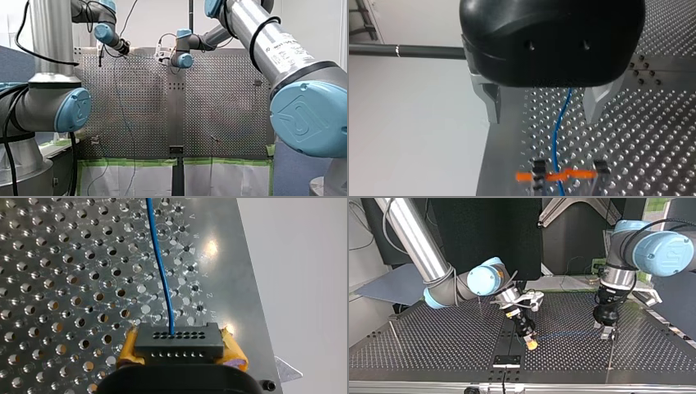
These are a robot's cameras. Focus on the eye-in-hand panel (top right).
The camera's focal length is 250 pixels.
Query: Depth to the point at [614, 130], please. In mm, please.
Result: 354mm, roughly.
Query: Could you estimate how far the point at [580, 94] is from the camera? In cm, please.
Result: It's roughly 41.9cm from the lens.
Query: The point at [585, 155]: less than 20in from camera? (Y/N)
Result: Y.
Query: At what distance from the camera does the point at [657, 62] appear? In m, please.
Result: About 0.508m from the camera.
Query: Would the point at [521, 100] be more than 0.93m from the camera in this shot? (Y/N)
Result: N.
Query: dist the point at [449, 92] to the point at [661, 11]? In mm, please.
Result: Close to 669mm.
